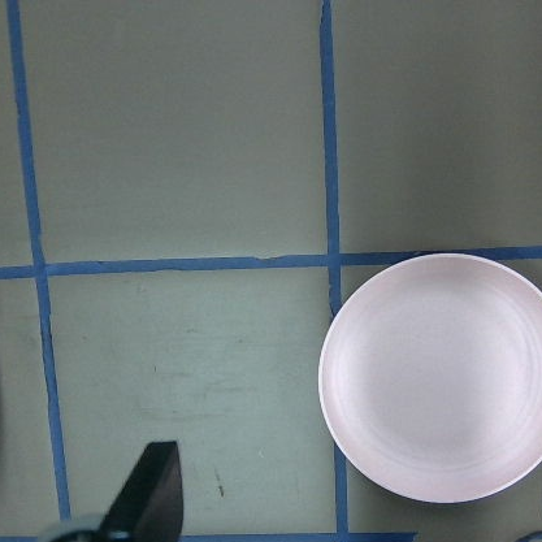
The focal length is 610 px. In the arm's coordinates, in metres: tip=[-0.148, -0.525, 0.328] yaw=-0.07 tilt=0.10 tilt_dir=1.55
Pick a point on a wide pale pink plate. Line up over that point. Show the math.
Wide pale pink plate: pixel (447, 377)
Spot straight below the gripper: (345, 315)
Error right in the picture ≈ 0.083 m
Error up in the picture ≈ -0.054 m
Picture right, in the arm's axes = (cos(yaw), sin(yaw)) = (cos(-0.07), sin(-0.07)) = (0.998, -0.070)
Picture up, in the arm's axes = (-sin(yaw), cos(yaw)) = (0.070, 0.998)
Move = error right × picture right + error up × picture up = 0.083 × (0.998, -0.070) + (-0.054) × (0.070, 0.998) = (0.079, -0.060) m
New position = tip + move = (-0.148, -0.525) + (0.079, -0.060) = (-0.069, -0.585) m
Distance to move = √(0.079² + (-0.060)²) = 0.099 m
Lined up to begin with (within 0.02 m)? 0.099 ≥ 0.02, so no
